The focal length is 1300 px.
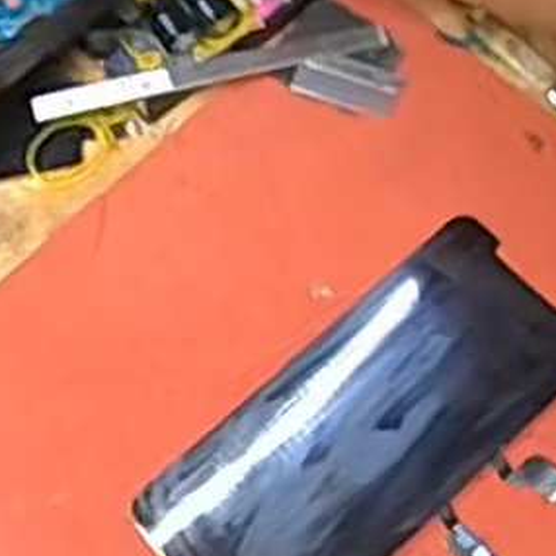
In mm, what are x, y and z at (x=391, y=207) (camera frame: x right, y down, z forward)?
(40, -25, 455)

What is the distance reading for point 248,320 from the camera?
444mm

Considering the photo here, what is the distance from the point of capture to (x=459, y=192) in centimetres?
45.4

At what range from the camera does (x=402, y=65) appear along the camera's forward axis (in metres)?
0.474

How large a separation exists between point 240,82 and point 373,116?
5.1cm

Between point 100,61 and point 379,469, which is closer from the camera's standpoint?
point 379,469

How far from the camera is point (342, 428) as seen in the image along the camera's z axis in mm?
427

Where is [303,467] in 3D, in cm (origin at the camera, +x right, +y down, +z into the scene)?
(0.8, 6.0, 42.2)

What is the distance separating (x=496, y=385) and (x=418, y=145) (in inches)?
3.66

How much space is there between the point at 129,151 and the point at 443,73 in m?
0.119

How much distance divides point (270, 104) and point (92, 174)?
0.228 feet

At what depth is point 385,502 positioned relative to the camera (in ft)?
1.352

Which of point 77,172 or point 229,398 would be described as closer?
point 229,398

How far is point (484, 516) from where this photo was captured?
0.408 meters

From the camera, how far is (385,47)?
0.475 m

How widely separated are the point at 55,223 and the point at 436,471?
0.164 m

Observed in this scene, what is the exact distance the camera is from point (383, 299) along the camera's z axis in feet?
1.459

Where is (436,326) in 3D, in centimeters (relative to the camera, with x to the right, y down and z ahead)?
(5.3, 1.6, 43.7)

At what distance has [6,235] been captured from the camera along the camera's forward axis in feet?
1.557

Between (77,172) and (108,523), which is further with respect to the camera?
(77,172)
